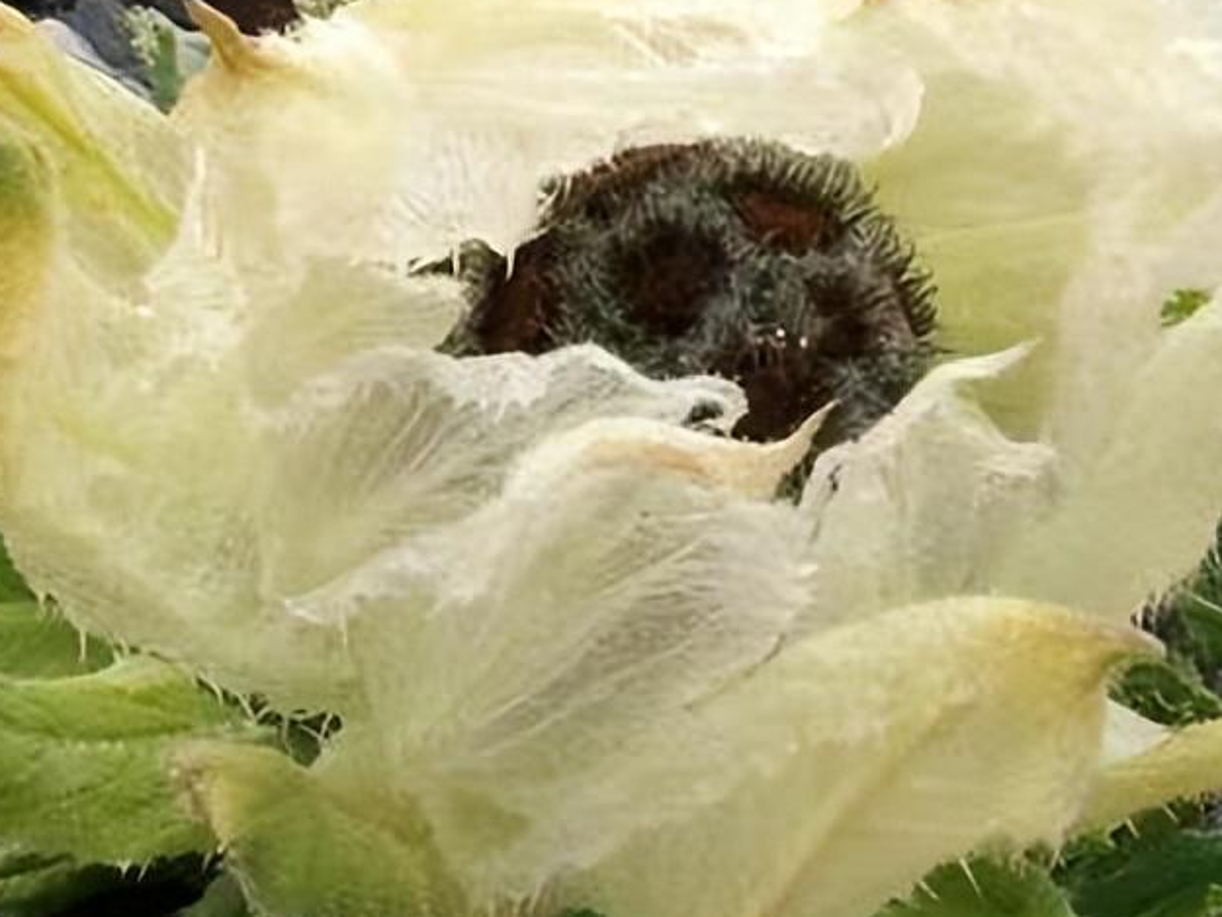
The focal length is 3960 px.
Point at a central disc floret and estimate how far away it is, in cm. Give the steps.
Location: (726, 282)
Edges: (521, 247), (931, 317)
Span in pixels = √((931 - 521)² + (317 - 247)²) = 416 px
Actual span ≈ 5.2 cm
Depth = focal length · actual span / span in pixels = 3960 · 5.2 / 416 = 49.5 cm
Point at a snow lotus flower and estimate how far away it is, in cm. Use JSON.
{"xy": [589, 507], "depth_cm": 44.0}
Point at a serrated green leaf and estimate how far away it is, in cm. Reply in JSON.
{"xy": [14, 738], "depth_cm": 46.9}
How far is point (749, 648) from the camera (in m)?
0.446
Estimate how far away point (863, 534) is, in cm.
45.5
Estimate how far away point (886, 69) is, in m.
0.484
